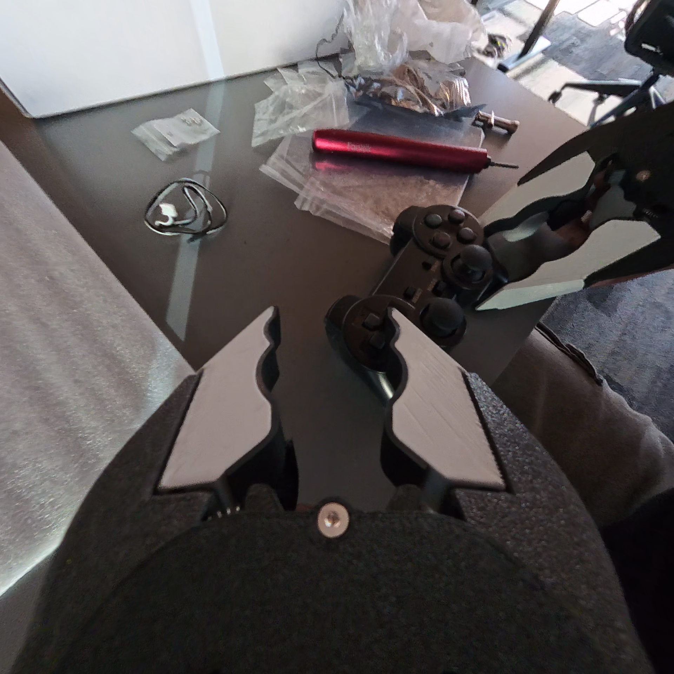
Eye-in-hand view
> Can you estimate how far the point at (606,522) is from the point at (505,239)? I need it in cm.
That's roughly 31.8 cm.
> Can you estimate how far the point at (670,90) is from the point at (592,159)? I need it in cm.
That's roughly 309.1 cm.
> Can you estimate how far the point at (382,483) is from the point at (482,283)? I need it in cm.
That's roughly 13.5 cm.
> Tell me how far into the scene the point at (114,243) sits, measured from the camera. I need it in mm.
About 207 mm from the camera.
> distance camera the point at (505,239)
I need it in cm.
Somewhere near 24.6 cm.
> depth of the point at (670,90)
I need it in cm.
Estimated at 189.3 cm.
